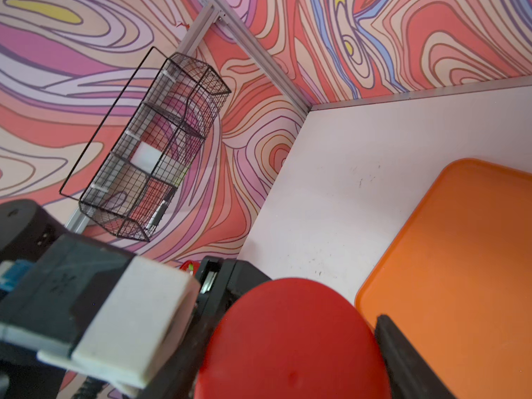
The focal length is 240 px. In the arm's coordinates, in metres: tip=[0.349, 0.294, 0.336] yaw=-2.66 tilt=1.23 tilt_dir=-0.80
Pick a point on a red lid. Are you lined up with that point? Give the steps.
Red lid: pixel (289, 349)
Going straight down, the gripper lands at: (299, 329)
Error right in the image ~ 0.008 m (as if seen from straight overhead; perspective puts the point's pixel left of the landing spot)
Error up in the image ~ -0.009 m
Image right, in the arm's axes = (cos(yaw), sin(yaw)) = (cos(-2.66), sin(-2.66)) = (-0.886, -0.463)
Image up, in the arm's axes = (-sin(yaw), cos(yaw)) = (0.463, -0.886)
Move = error right * image right + error up * image up = 0.008 * (-0.886, -0.463) + (-0.009) * (0.463, -0.886) = (-0.011, 0.004) m
Goal = tip + move = (0.349, 0.294) + (-0.011, 0.004) = (0.338, 0.298) m
Distance to move = sqrt((-0.011)**2 + 0.004**2) = 0.012 m
Lined up (within 0.02 m)? 0.012 < 0.02, so yes
